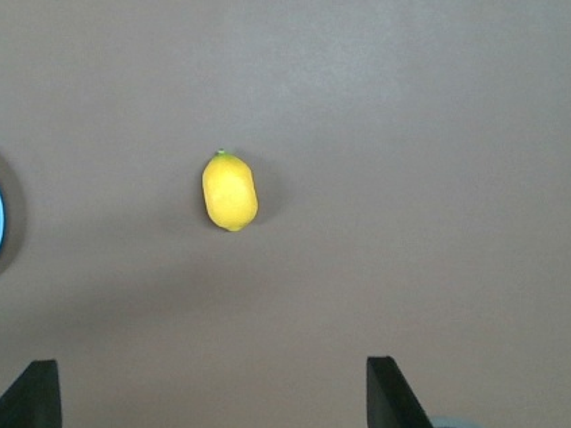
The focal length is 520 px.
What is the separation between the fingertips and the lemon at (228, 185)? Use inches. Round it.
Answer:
Roughly 16 in.
